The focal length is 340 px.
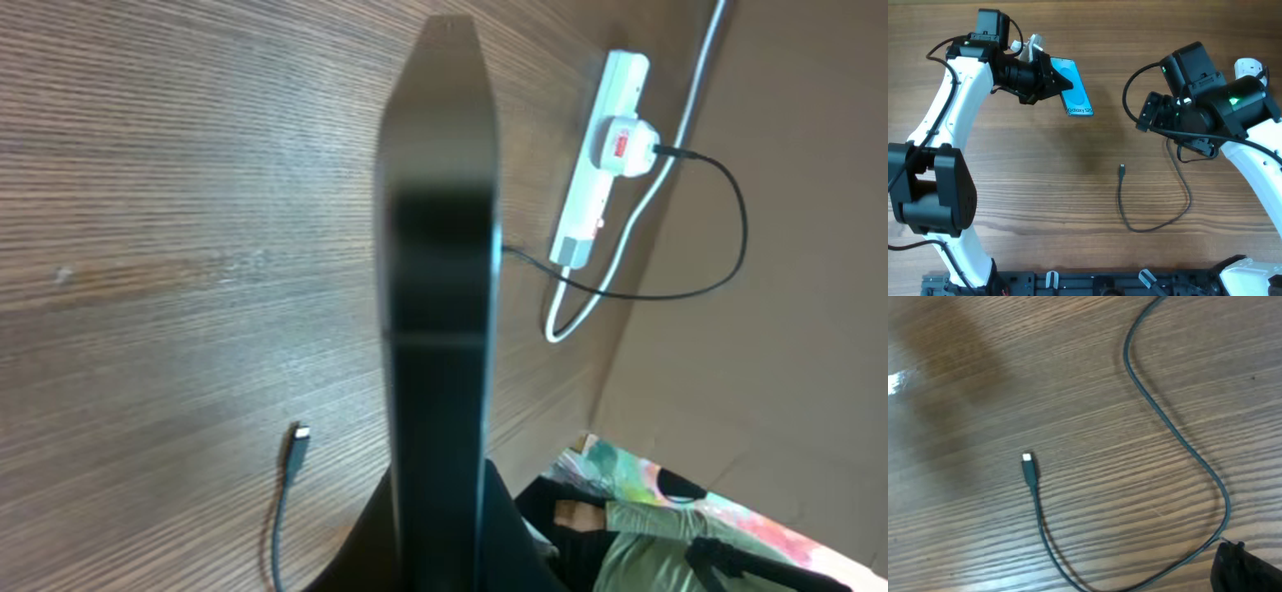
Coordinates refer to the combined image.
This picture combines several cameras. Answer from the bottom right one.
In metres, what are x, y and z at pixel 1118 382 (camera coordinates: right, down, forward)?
(0.029, -0.053, 0.300)

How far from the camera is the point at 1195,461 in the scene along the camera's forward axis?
1.019ft

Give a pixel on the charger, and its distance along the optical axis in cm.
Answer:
(1029,472), 32.0 cm

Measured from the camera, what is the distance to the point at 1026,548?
0.345 metres

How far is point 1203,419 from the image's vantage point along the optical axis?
30.2cm

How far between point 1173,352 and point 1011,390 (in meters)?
0.144

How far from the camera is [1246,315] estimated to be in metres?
0.280

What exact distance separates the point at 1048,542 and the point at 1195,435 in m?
0.171

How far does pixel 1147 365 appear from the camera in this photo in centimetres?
29.5

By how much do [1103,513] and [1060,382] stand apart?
0.128 metres

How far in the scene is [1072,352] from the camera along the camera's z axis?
297 mm

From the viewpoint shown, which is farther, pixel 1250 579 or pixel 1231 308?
pixel 1231 308

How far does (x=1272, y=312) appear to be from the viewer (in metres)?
0.278

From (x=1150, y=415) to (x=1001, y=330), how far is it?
151mm

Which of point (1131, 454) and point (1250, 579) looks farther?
point (1131, 454)

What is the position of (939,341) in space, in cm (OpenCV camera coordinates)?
(-13.6, -9.5, 30.4)

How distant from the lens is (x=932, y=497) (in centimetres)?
34.1

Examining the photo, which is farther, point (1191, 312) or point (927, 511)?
point (927, 511)
